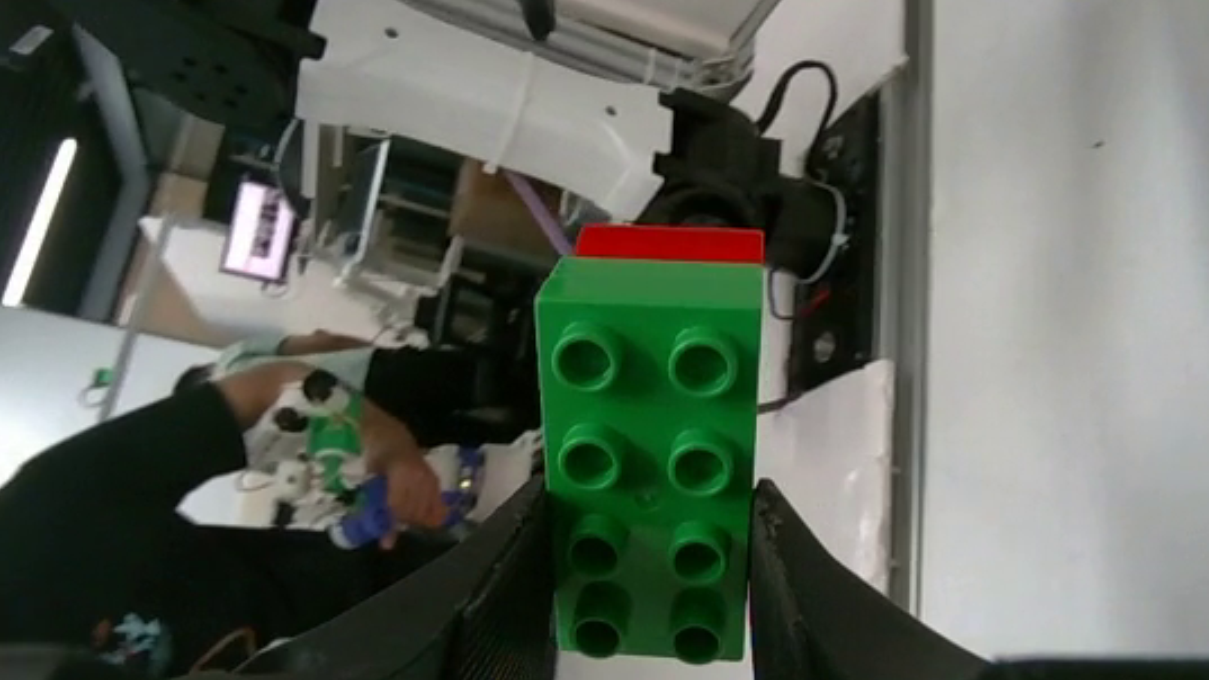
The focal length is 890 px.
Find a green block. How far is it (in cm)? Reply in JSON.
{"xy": [645, 341], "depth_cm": 12.1}
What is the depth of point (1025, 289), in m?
0.425
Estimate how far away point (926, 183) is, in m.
0.524
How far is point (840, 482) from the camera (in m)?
0.530
